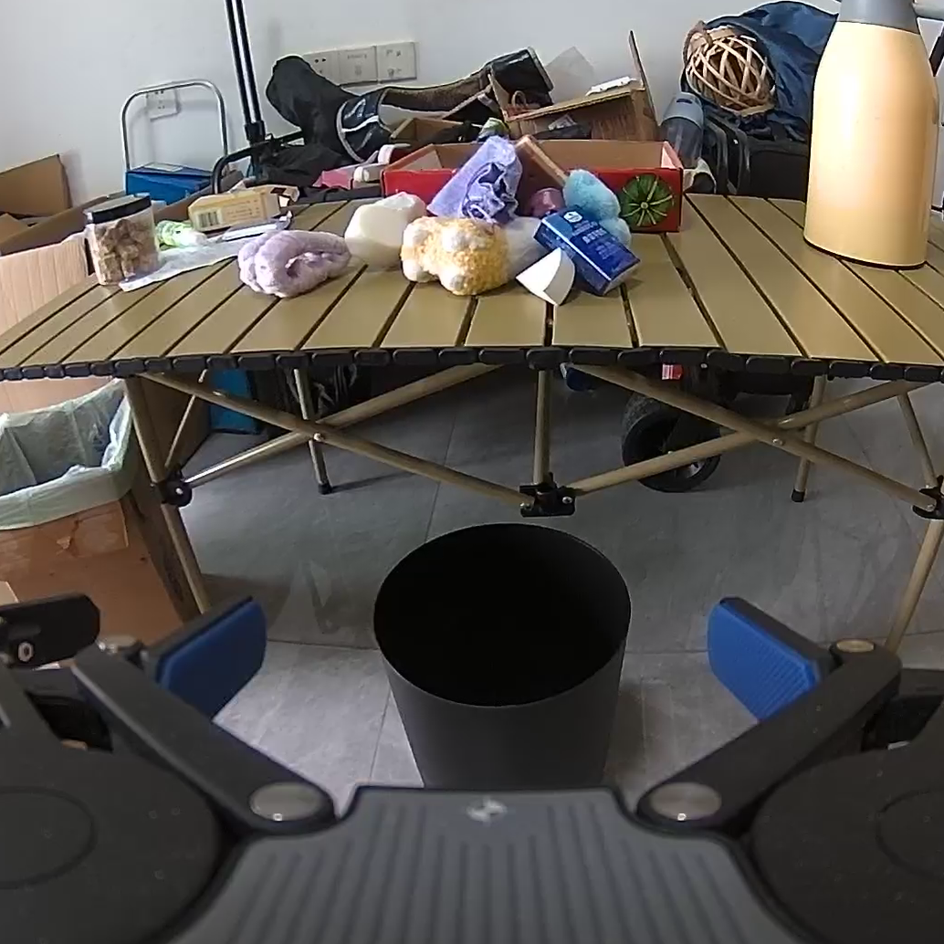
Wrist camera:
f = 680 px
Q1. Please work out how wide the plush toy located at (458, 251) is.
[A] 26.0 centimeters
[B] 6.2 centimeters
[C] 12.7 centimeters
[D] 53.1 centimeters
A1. B

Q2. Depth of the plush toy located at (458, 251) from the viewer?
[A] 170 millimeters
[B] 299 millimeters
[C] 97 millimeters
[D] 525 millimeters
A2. D

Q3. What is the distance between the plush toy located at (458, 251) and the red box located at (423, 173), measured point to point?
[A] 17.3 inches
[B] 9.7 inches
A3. B

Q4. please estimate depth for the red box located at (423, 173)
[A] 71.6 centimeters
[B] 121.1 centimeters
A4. A

